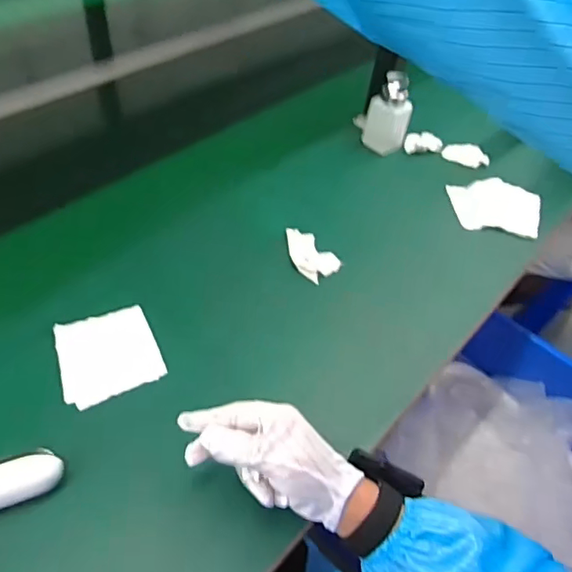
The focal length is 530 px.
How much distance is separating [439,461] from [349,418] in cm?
65.1

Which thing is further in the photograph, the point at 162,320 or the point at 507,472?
the point at 507,472

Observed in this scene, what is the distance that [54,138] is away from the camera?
5.179ft

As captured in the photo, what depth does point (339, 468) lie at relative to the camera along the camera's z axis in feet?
1.43

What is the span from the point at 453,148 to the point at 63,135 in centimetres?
119.9

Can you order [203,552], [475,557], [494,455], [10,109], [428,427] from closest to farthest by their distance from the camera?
[475,557]
[203,552]
[10,109]
[494,455]
[428,427]

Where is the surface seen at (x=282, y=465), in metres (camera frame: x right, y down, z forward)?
(-0.003, 0.143, 0.420)

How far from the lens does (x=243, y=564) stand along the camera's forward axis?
1.548 ft

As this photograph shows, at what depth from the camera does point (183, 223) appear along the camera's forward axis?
27.75 inches

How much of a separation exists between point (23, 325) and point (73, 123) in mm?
1185

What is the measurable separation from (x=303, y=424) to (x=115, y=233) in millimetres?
366

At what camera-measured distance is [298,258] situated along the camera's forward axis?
69.9 cm

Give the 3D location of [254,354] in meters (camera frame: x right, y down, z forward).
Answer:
(-0.037, 0.080, 0.613)

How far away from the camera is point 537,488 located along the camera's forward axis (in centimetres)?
107.2

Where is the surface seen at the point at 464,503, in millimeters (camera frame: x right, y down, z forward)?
(352, 429, 1040)

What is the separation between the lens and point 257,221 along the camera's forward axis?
0.73 m

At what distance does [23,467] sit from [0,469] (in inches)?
0.69

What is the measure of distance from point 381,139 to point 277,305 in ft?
1.23

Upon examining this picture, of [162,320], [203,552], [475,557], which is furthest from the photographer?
[162,320]

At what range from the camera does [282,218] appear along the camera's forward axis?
74.4cm

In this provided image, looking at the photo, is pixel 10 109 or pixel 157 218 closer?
pixel 157 218

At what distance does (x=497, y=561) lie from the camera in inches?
16.12

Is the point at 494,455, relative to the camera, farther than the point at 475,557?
Yes
